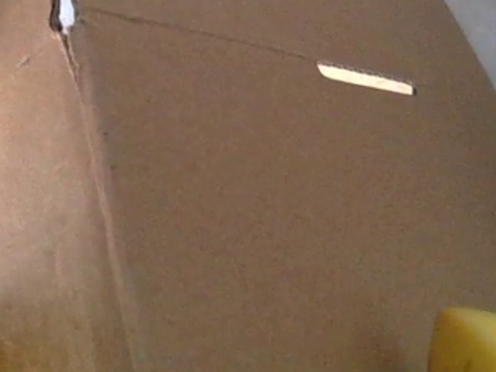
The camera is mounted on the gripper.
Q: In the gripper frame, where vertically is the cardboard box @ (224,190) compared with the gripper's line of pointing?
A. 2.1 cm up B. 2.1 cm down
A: A. 2.1 cm up
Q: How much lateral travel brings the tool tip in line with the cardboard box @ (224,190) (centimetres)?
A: 0.4 cm right
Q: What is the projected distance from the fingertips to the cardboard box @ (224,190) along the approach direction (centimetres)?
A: 1.0 cm
